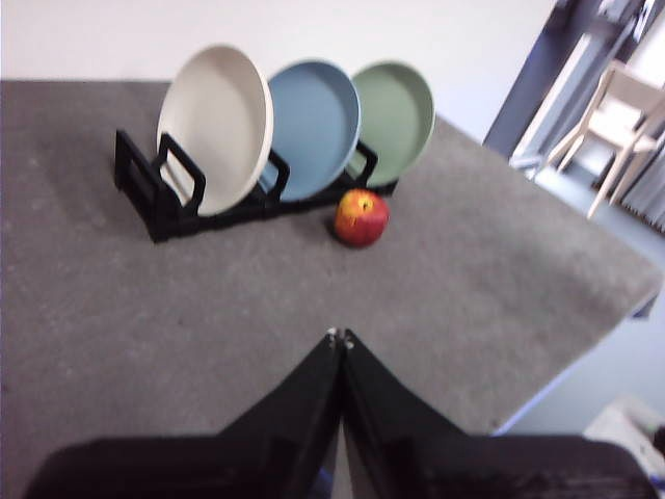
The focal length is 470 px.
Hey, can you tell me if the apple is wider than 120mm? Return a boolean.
false
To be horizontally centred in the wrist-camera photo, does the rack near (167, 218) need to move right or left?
right
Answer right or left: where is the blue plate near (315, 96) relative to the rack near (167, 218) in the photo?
right
